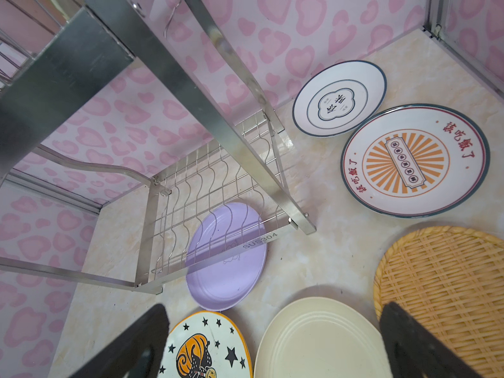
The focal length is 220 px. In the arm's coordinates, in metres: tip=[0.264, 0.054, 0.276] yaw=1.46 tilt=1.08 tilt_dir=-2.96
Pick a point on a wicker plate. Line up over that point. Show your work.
Wicker plate: at (473, 289)
Going straight down, the gripper lands at: (358, 324)
Gap right in the image: about 0.134 m
Gap up in the image: about 0.032 m
Image right, in the arm's axes = (cos(yaw), sin(yaw)) = (cos(1.46), sin(1.46)) = (0.111, 0.994)
Image up, in the arm's axes = (-sin(yaw), cos(yaw)) = (-0.994, 0.111)
Move = gap right * image right + gap up * image up = 0.134 * (0.111, 0.994) + 0.032 * (-0.994, 0.111) = (-0.017, 0.137) m
Target = tip + move = (0.264, 0.054) + (-0.017, 0.137) = (0.247, 0.191) m
Distance to move = sqrt((-0.017)^2 + 0.137^2) = 0.138 m
Already lined up (within 0.02 m)? 0.138 >= 0.02, so no
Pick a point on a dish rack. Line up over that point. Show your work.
Dish rack: at (249, 150)
Going straight down, the gripper lands at: (358, 324)
Gap right in the image: about -0.032 m
Gap up in the image: about 0.120 m
Image right, in the arm's axes = (cos(yaw), sin(yaw)) = (cos(1.46), sin(1.46)) = (0.111, 0.994)
Image up, in the arm's axes = (-sin(yaw), cos(yaw)) = (-0.994, 0.111)
Move = gap right * image right + gap up * image up = -0.032 * (0.111, 0.994) + 0.120 * (-0.994, 0.111) = (-0.123, -0.018) m
Target = tip + move = (0.264, 0.054) + (-0.123, -0.018) = (0.141, 0.036) m
Distance to move = sqrt((-0.123)^2 + (-0.018)^2) = 0.124 m
Already lined up (within 0.02 m)? 0.124 >= 0.02, so no
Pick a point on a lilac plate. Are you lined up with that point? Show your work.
Lilac plate: at (221, 283)
Going straight down, the gripper lands at: (358, 324)
Gap right in the image: about -0.250 m
Gap up in the image: about 0.070 m
Image right, in the arm's axes = (cos(yaw), sin(yaw)) = (cos(1.46), sin(1.46)) = (0.111, 0.994)
Image up, in the arm's axes = (-sin(yaw), cos(yaw)) = (-0.994, 0.111)
Move = gap right * image right + gap up * image up = -0.250 * (0.111, 0.994) + 0.070 * (-0.994, 0.111) = (-0.097, -0.241) m
Target = tip + move = (0.264, 0.054) + (-0.097, -0.241) = (0.167, -0.187) m
Distance to move = sqrt((-0.097)^2 + (-0.241)^2) = 0.260 m
Lined up (within 0.02 m)? 0.260 >= 0.02, so no
